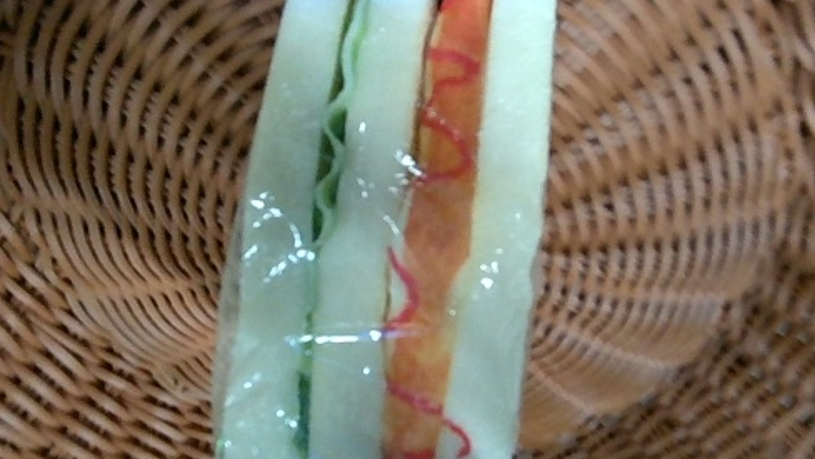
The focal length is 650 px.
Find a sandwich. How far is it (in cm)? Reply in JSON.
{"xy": [375, 307], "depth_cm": 10.6}
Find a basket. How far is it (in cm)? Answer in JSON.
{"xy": [754, 342], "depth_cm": 19.2}
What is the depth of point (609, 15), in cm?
14.3
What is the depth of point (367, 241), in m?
0.108
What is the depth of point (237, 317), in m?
0.107
